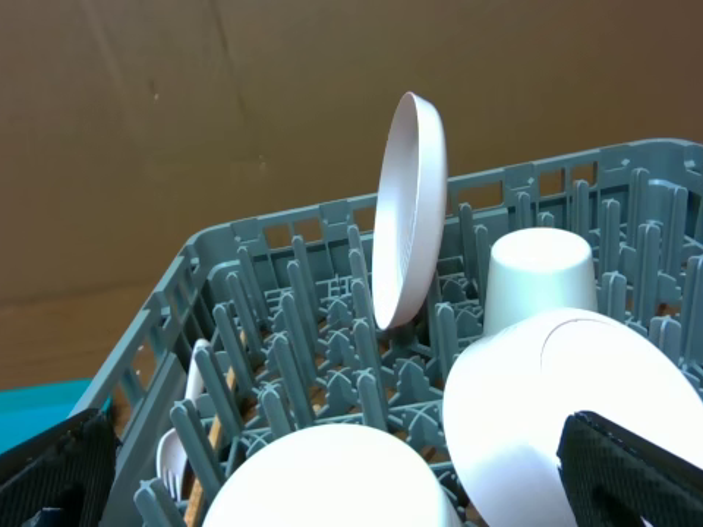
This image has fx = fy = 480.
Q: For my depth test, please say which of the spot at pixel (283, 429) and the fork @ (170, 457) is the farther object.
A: Farther: the fork @ (170, 457)
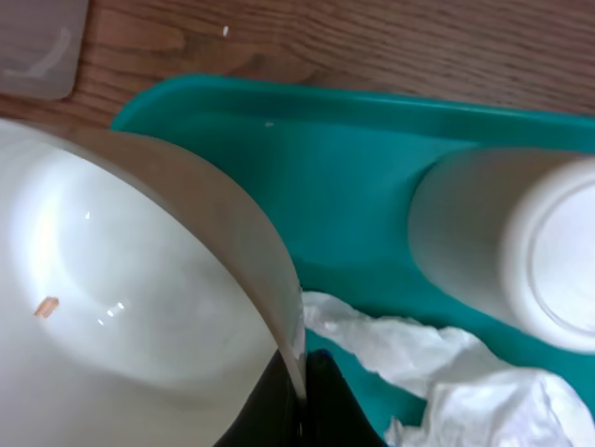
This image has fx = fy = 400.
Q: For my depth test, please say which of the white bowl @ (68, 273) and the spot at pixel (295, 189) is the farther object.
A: Farther: the spot at pixel (295, 189)
